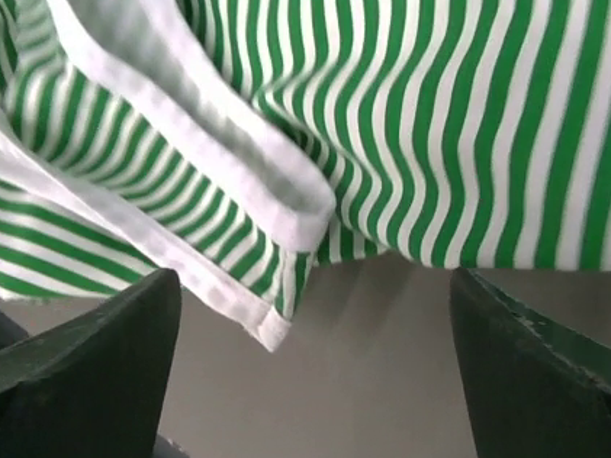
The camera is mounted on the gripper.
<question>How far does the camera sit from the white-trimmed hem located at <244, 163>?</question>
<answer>about 17.6 centimeters</answer>
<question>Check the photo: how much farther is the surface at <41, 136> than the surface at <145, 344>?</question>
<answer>about 8.3 centimeters</answer>
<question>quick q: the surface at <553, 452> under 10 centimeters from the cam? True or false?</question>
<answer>true</answer>
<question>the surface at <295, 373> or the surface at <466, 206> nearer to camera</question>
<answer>the surface at <466, 206></answer>
